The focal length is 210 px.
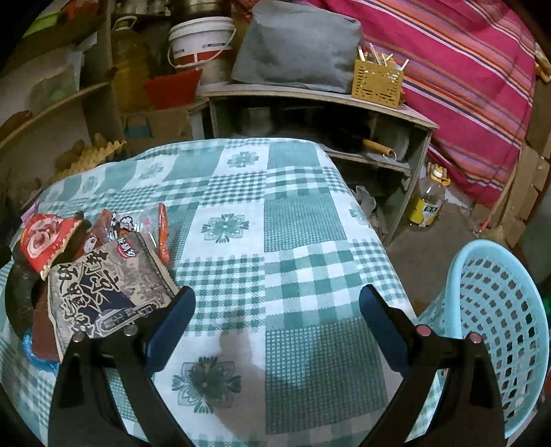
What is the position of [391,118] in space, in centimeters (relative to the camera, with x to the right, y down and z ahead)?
(41.3, -38.4, 60.7)

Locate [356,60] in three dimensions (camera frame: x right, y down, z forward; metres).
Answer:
(0.242, -0.498, 0.458)

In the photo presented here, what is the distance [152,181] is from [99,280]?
0.696ft

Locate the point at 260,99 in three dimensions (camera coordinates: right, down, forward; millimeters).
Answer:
(-60, -477, 696)

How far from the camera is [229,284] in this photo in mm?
168

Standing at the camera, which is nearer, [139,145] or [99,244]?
[99,244]

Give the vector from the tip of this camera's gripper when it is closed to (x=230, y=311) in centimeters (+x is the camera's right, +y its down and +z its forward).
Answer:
(-3.6, 2.9, 2.2)

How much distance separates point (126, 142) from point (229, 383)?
87.8 centimetres

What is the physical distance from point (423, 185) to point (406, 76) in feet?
1.708

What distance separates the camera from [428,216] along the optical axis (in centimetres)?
83.7

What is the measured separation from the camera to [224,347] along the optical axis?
0.423 feet

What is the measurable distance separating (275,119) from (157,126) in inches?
17.51

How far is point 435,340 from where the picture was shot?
0.183 ft

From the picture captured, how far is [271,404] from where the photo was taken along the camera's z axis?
9.8 centimetres

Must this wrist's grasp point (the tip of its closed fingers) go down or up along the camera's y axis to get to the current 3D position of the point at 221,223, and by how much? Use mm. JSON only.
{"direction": "up", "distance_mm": 39}

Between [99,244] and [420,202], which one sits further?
[420,202]

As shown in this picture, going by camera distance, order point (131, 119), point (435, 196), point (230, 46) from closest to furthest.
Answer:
point (131, 119)
point (230, 46)
point (435, 196)

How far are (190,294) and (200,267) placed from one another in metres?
0.081

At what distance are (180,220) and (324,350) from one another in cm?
19.8

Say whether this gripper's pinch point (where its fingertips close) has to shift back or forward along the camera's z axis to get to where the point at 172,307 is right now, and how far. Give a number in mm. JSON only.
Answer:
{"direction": "back", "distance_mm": 46}

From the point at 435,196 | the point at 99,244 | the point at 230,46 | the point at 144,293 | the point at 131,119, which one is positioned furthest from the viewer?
the point at 435,196

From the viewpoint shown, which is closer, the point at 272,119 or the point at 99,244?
the point at 99,244

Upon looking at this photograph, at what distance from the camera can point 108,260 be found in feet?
0.443

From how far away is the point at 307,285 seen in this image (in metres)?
0.167

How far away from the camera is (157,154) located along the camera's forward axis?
331mm

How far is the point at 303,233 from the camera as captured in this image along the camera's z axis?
0.684ft

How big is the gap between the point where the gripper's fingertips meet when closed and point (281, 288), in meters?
0.039
